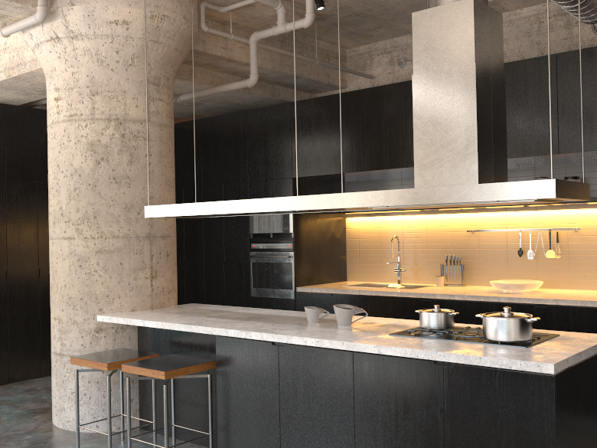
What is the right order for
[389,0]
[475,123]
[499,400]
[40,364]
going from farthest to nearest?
[40,364] → [389,0] → [475,123] → [499,400]

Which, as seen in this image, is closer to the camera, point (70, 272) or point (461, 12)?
point (461, 12)

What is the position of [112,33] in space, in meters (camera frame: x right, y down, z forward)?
(-1.47, -1.50, 5.33)

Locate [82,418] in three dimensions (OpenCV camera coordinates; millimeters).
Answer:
(-1732, 1557, 5398)

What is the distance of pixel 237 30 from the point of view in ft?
22.6

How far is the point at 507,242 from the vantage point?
7.07 metres

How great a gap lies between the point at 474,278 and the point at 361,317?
9.41ft

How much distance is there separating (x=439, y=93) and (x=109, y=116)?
286 centimetres

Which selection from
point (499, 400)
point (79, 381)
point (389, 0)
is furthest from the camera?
point (389, 0)

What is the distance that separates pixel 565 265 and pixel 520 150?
1.46 meters

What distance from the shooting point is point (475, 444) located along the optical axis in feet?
10.8

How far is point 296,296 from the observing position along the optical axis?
24.8 ft

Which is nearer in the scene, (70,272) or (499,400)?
(499,400)

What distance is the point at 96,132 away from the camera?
17.8 ft

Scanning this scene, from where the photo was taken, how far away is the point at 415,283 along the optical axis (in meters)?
7.75

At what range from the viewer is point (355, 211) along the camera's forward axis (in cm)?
778

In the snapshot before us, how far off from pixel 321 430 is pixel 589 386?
4.77 feet

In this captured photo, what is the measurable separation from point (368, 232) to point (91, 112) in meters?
3.84

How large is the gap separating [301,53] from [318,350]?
15.1ft

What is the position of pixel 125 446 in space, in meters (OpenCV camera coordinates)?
(-1.28, 1.65, 5.00)

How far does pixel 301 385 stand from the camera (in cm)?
397

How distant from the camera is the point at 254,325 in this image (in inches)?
178

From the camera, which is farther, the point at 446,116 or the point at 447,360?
the point at 446,116
